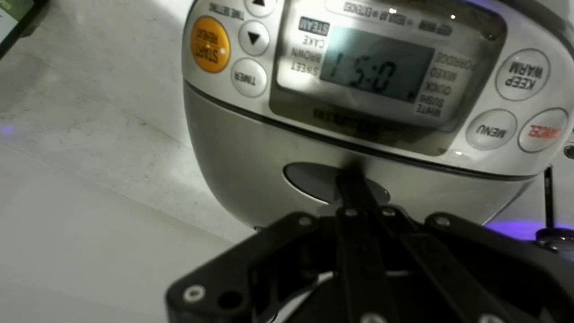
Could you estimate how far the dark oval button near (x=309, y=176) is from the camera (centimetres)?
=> Estimated at 18.0 centimetres.
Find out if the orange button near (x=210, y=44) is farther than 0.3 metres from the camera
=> no
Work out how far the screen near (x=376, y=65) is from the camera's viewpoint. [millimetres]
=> Depth: 143 millimetres.
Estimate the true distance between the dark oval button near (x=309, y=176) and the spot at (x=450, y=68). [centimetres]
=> 8.5 centimetres
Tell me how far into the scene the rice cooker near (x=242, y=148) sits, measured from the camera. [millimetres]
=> Its depth is about 182 millimetres.
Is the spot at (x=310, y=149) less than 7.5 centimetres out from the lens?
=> no
